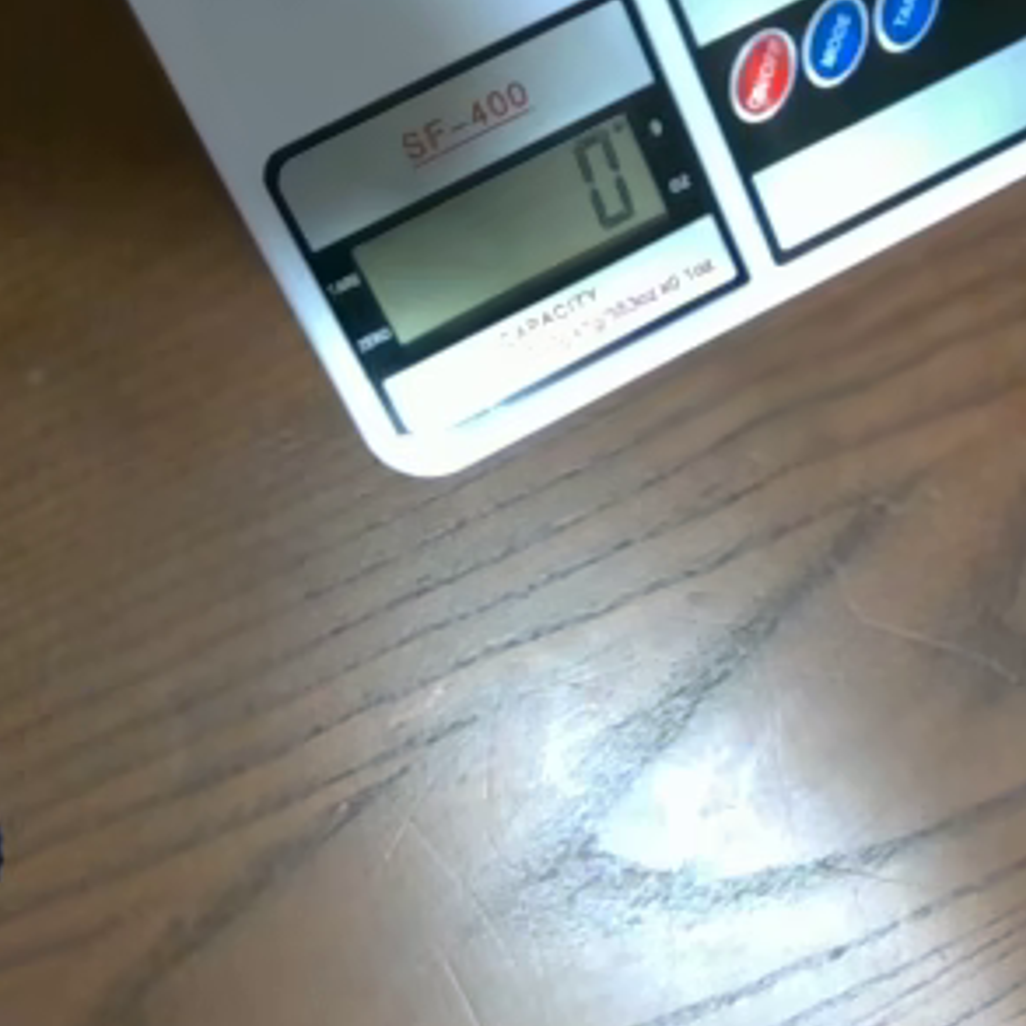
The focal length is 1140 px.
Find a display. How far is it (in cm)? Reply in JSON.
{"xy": [572, 197], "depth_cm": 19.3}
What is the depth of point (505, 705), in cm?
22.1
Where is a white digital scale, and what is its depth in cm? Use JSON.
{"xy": [611, 47], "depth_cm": 18.9}
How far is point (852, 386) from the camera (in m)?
0.22
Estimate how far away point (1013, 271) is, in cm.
22.6
